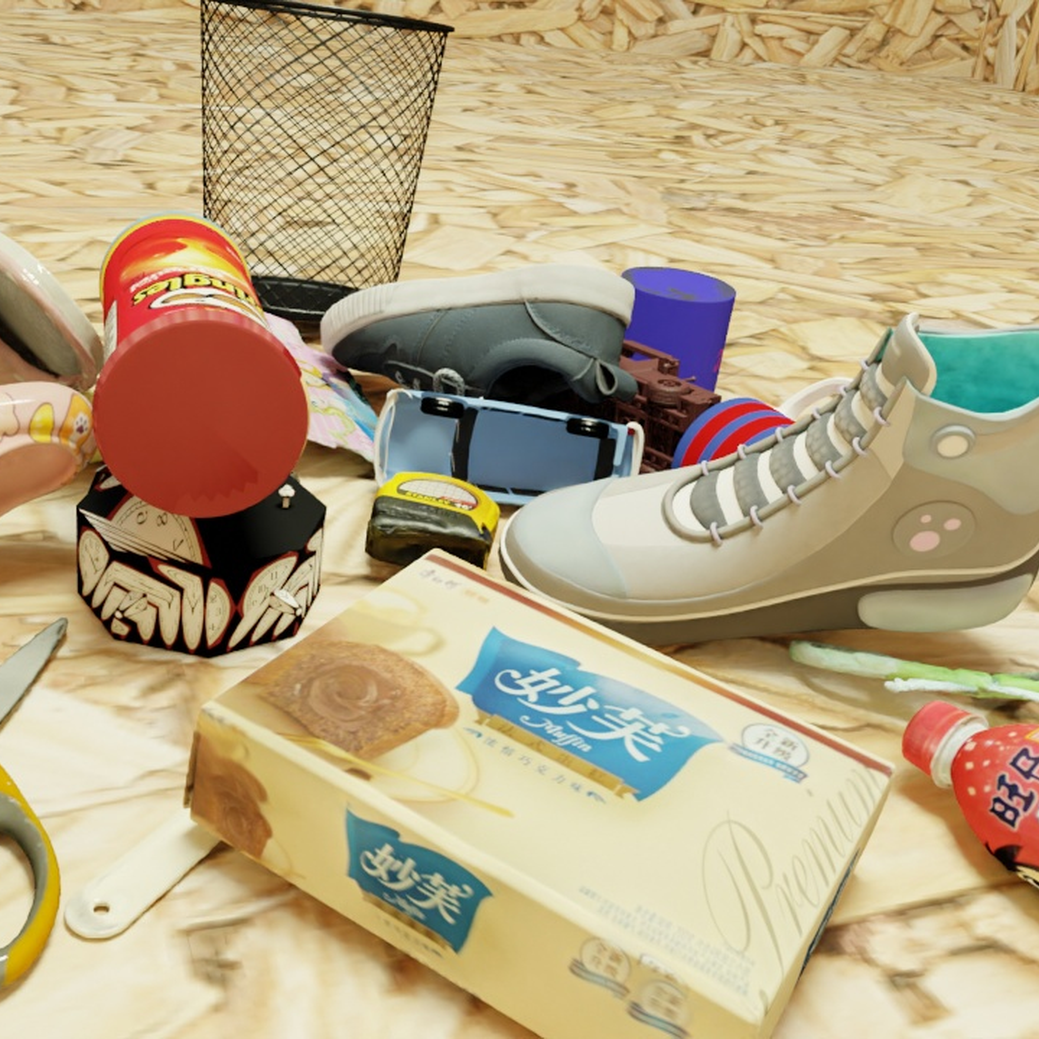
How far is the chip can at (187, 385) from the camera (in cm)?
61.9
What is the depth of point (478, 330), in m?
0.771
